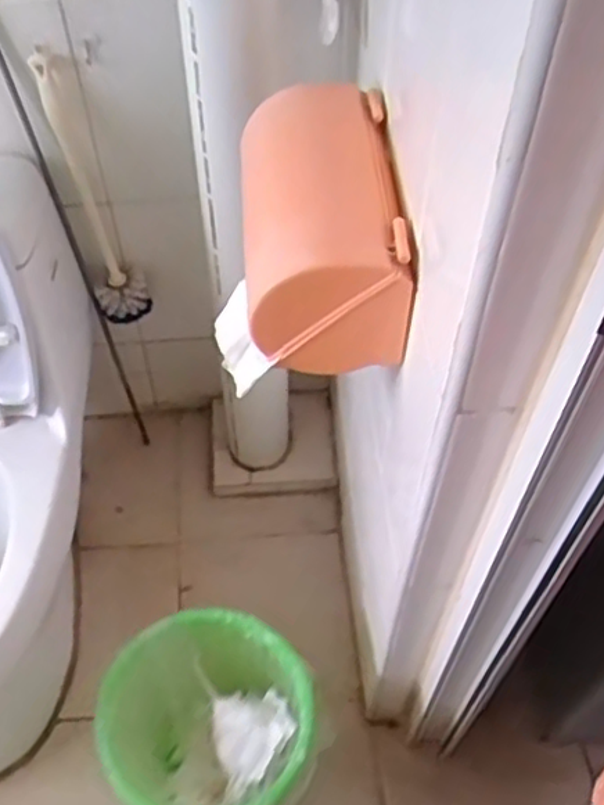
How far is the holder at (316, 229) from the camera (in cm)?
71.7
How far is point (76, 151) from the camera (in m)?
1.091
